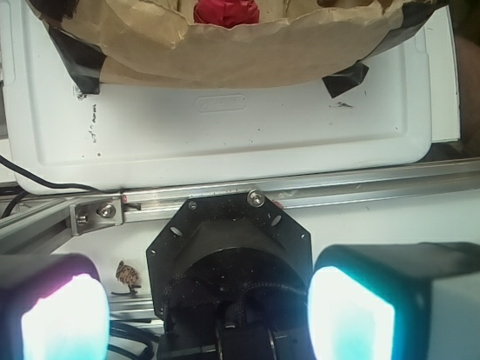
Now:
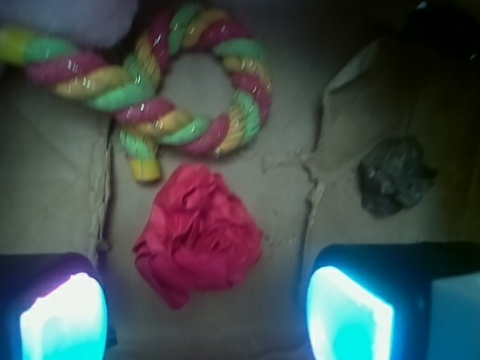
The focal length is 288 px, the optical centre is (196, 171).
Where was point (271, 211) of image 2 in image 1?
[264, 8]
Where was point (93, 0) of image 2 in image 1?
out of view
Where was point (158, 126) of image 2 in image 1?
out of view
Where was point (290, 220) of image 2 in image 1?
[275, 12]
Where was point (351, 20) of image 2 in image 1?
out of view
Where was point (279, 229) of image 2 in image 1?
[270, 17]
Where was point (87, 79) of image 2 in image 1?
out of view
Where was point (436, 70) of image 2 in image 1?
out of view
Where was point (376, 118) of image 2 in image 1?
out of view
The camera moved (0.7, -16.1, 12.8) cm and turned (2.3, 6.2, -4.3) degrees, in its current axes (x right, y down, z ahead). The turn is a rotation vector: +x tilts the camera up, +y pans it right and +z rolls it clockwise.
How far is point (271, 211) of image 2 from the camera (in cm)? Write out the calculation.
Same point in image 1: (264, 8)
Lens distortion: too large to triangulate
Estimated depth ~ 15.1 cm
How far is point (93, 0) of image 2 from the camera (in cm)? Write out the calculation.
Same point in image 1: out of view, so can't triangulate
Estimated depth ~ 9.2 cm
